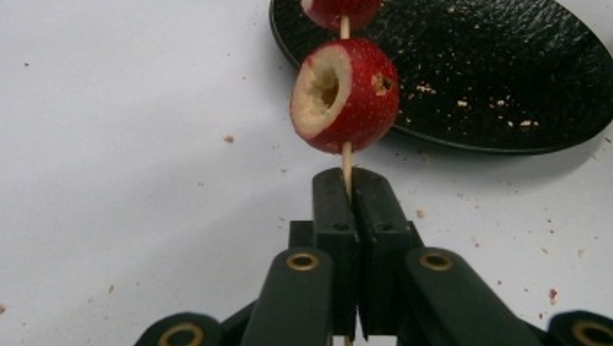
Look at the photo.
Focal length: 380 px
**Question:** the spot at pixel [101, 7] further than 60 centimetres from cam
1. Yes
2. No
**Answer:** 2. No

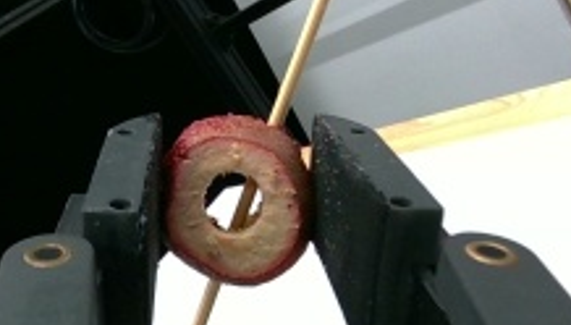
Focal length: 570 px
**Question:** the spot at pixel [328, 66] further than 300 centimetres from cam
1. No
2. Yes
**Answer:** 1. No

